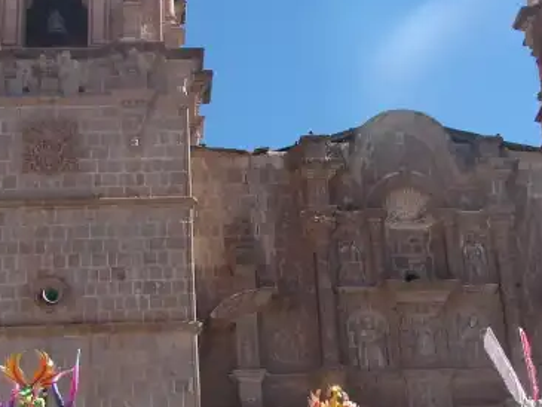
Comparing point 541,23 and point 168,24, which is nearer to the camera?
point 168,24

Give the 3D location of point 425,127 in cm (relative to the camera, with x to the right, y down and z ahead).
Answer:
(242, -120, 1884)

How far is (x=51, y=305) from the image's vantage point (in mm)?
16647

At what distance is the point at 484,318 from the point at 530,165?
104 inches

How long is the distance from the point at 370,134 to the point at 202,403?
16.5 feet

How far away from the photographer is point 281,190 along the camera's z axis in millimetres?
18321

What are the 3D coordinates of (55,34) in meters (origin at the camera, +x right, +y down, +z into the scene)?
(-3.48, -2.73, 20.09)

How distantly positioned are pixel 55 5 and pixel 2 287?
5743 mm

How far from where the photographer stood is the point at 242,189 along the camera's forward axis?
18.3 metres

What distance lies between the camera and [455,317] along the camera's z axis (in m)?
17.6

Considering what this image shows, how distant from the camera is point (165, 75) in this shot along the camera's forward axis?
18.2m

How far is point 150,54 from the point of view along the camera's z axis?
1806 cm

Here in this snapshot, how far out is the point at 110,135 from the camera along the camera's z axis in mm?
17755

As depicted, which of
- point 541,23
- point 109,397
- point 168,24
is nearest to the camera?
point 109,397

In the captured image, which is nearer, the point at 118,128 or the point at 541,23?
the point at 118,128

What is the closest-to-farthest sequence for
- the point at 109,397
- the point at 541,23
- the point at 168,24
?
the point at 109,397
the point at 168,24
the point at 541,23

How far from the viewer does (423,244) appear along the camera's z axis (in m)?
18.2

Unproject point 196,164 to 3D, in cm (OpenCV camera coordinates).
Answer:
(-111, -59, 1838)

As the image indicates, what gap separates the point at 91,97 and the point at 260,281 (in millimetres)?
3658

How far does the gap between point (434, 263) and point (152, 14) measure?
227 inches

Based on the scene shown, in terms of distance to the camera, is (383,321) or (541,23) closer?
(383,321)

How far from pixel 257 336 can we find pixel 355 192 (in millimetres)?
2898

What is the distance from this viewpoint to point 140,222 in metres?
17.1
